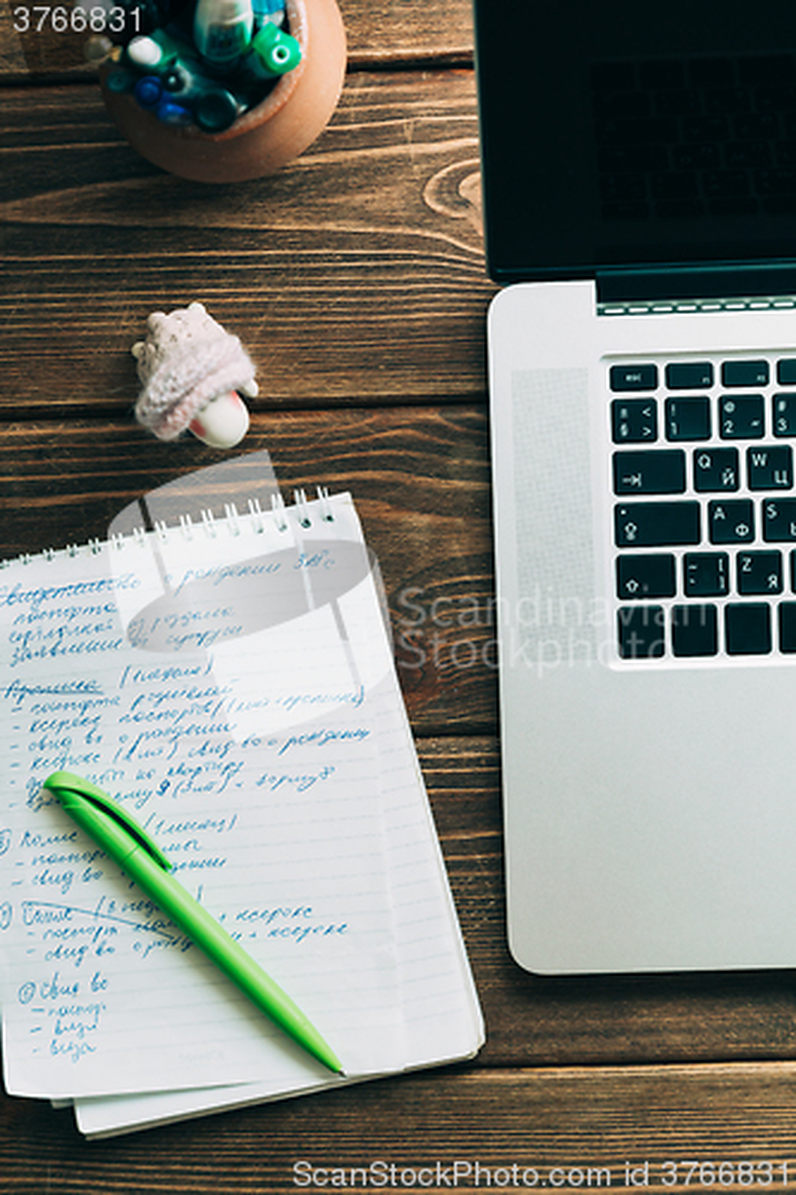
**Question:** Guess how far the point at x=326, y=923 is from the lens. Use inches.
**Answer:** That's 15.6 in.

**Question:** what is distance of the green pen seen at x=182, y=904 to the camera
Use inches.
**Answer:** Roughly 15.4 in from the viewpoint.

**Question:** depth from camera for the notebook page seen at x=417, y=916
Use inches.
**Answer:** Maybe 15.7 in.

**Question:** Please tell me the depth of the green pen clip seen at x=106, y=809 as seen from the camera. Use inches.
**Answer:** It's roughly 15.7 in from the lens.

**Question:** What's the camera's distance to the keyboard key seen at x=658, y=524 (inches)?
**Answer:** I'd estimate 14.9 in.

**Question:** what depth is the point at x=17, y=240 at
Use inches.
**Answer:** Maybe 16.0 in.

